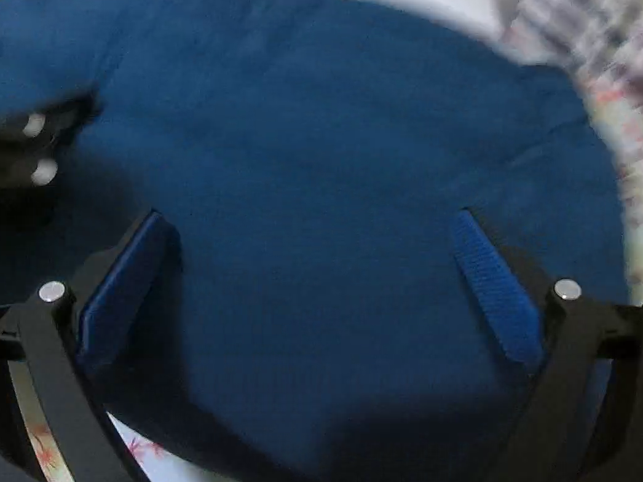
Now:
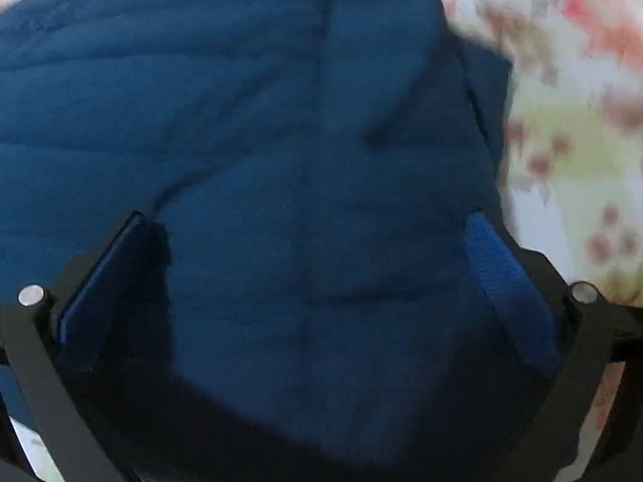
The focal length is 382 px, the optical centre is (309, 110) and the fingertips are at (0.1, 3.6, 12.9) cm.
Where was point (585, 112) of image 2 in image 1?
out of view
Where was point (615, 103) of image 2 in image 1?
out of view
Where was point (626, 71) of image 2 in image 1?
out of view
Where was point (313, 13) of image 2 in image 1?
[528, 132]
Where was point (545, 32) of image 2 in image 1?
[638, 181]
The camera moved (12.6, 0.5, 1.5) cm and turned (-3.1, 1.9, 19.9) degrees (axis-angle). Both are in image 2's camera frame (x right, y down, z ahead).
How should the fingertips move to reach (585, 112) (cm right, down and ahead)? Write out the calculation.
Same point in image 1: out of view, so can't triangulate
Depth ~ 19.4 cm
Right of the camera ~ 17.4 cm
Down from the camera ~ 0.1 cm
From the fingertips = (right, down, depth) - fingertips = (17.4, 0.1, 19.4) - (0.1, 3.6, 12.9) = (17.3, -3.5, 6.5) cm
Between the fingers? no
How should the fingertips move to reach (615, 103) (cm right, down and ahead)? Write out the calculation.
Same point in image 1: out of view, so can't triangulate
Depth ~ 19.6 cm
Right of the camera ~ 20.6 cm
Down from the camera ~ -0.5 cm
From the fingertips = (right, down, depth) - fingertips = (20.6, -0.5, 19.6) - (0.1, 3.6, 12.9) = (20.5, -4.1, 6.7) cm
Between the fingers? no
